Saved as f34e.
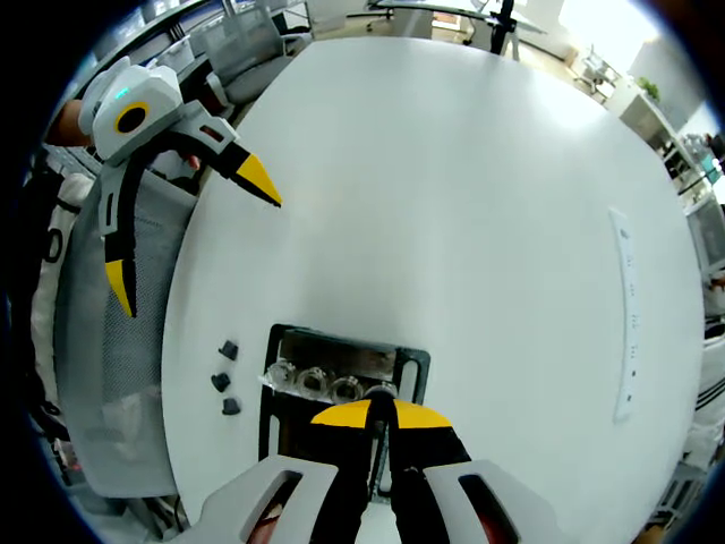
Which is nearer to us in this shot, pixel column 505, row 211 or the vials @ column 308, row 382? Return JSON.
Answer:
{"value": "vials @ column 308, row 382"}
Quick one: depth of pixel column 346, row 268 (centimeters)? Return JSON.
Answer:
{"value_cm": 21.0}
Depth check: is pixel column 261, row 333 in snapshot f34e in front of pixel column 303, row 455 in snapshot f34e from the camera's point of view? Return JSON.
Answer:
{"value": false}
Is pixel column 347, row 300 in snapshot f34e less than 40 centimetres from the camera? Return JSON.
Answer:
{"value": true}
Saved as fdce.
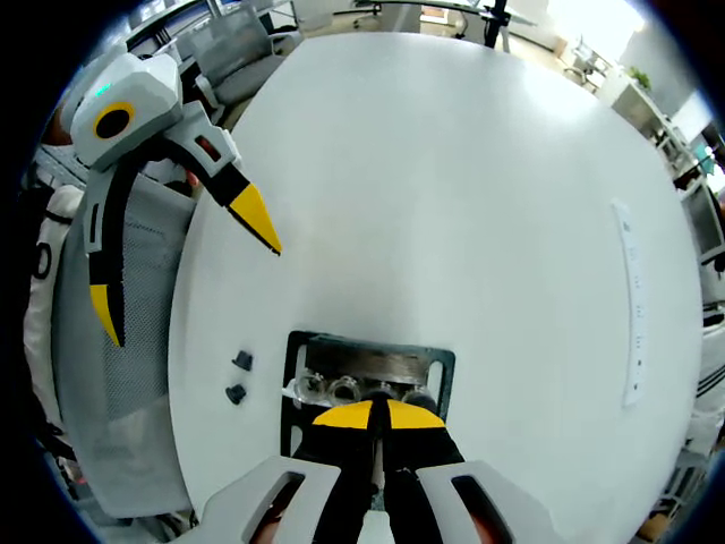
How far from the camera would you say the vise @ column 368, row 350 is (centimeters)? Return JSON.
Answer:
{"value_cm": 15.0}
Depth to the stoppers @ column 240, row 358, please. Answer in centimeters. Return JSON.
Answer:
{"value_cm": 18.3}
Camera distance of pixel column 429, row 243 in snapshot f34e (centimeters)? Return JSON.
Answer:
{"value_cm": 21.2}
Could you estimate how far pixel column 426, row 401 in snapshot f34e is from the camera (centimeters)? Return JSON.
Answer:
{"value_cm": 18.5}
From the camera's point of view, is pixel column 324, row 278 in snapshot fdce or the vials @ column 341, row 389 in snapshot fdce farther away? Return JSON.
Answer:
{"value": "pixel column 324, row 278 in snapshot fdce"}
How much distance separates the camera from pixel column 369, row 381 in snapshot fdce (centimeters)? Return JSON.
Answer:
{"value_cm": 14.4}
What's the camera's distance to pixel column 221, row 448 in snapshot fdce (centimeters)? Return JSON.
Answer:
{"value_cm": 17.6}
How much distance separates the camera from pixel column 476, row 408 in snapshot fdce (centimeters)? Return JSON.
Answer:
{"value_cm": 17.9}
